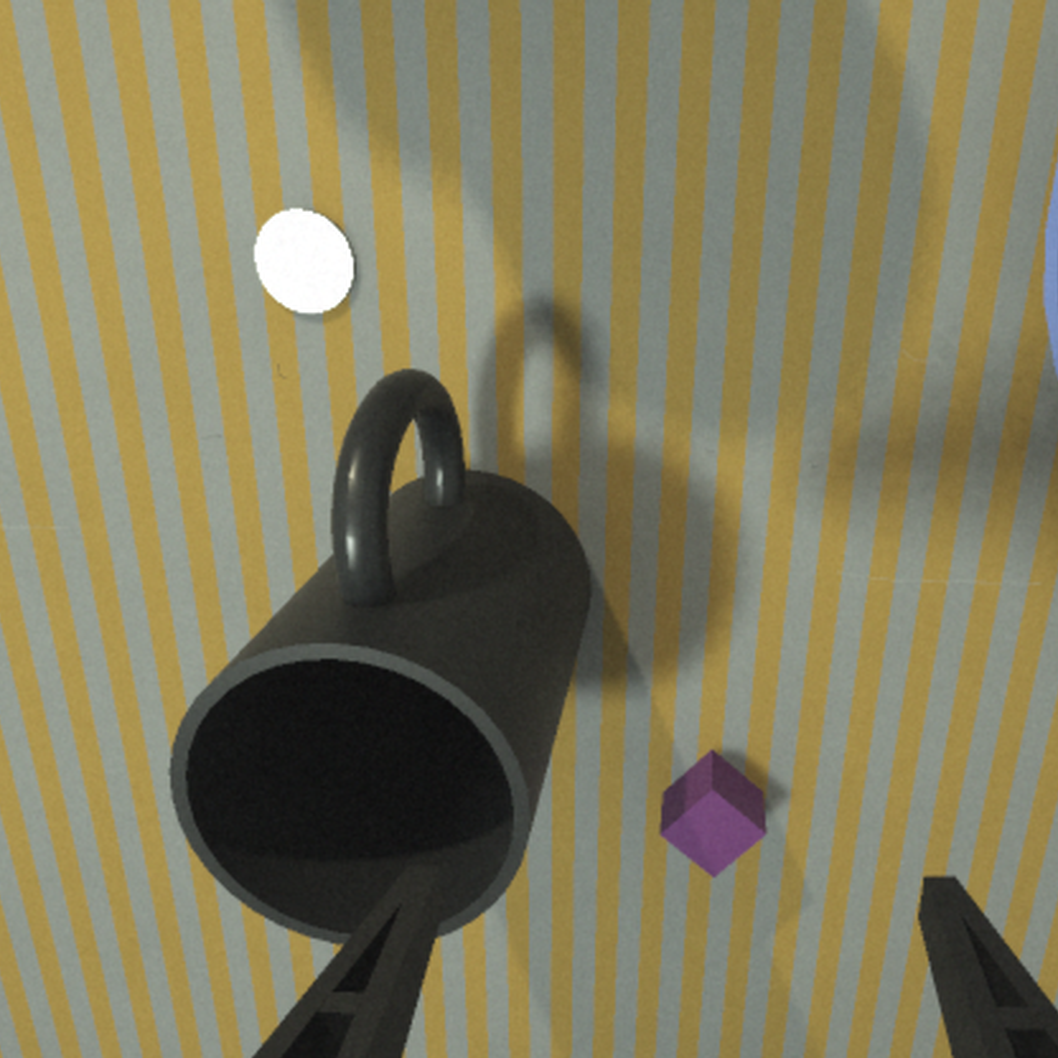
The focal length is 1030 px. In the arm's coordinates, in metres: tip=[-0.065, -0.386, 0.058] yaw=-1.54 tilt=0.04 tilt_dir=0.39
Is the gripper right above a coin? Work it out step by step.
Coin: at (306, 260)
Going straight down, the gripper lands at: (694, 515)
Gap right in the picture ~ -0.097 m
Gap up in the picture ~ 0.065 m
Picture right, in the arm's axes = (cos(yaw), sin(yaw)) = (cos(-1.54), sin(-1.54)) = (0.031, -1.000)
Picture up, in the arm's axes = (-sin(yaw), cos(yaw)) = (1.000, 0.031)
Move = gap right * picture right + gap up * picture up = -0.097 * (0.031, -1.000) + 0.065 * (1.000, 0.031) = (0.062, 0.099) m
Goal = tip + move = (-0.065, -0.386) + (0.062, 0.099) = (-0.003, -0.287) m
Length of the move = sqrt(0.062**2 + 0.099**2) = 0.117 m
Lined up (within 0.02 m)? 0.117 >= 0.02, so no
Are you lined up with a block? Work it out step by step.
Block: at (713, 815)
Going straight down, the gripper lands at: (694, 515)
Gap right in the picture ~ 0.007 m
Gap up in the picture ~ -0.081 m
Picture right, in the arm's axes = (cos(yaw), sin(yaw)) = (cos(-1.54), sin(-1.54)) = (0.031, -1.000)
Picture up, in the arm's axes = (-sin(yaw), cos(yaw)) = (1.000, 0.031)
Move = gap right * picture right + gap up * picture up = 0.007 * (0.031, -1.000) + (-0.081) * (1.000, 0.031) = (-0.081, -0.010) m
Goal = tip + move = (-0.065, -0.386) + (-0.081, -0.010) = (-0.146, -0.396) m
Length of the move = sqrt((-0.081)**2 + (-0.010)**2) = 0.082 m
Lined up (within 0.02 m)? 0.082 >= 0.02, so no
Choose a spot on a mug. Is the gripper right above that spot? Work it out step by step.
Mug: at (377, 743)
Going straight down, the gripper lands at: (694, 515)
Gap right in the picture ~ -0.078 m
Gap up in the picture ~ -0.047 m
Picture right, in the arm's axes = (cos(yaw), sin(yaw)) = (cos(-1.54), sin(-1.54)) = (0.031, -1.000)
Picture up, in the arm's axes = (-sin(yaw), cos(yaw)) = (1.000, 0.031)
Move = gap right * picture right + gap up * picture up = -0.078 * (0.031, -1.000) + (-0.047) * (1.000, 0.031) = (-0.049, 0.077) m
Goal = tip + move = (-0.065, -0.386) + (-0.049, 0.077) = (-0.114, -0.309) m
Length of the move = sqrt((-0.049)**2 + 0.077**2) = 0.091 m
Lined up (within 0.02 m)? 0.091 >= 0.02, so no
